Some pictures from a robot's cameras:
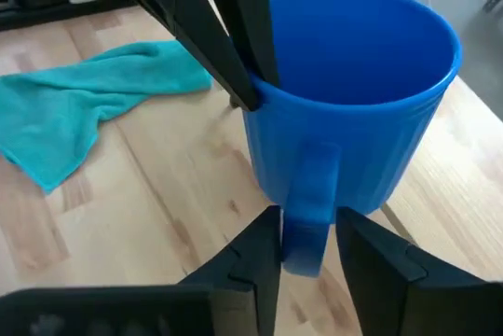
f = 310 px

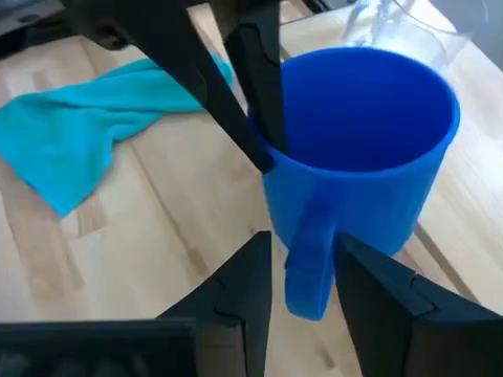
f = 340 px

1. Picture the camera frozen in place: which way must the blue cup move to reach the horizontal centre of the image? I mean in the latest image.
Left.
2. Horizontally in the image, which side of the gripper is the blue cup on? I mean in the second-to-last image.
Right.
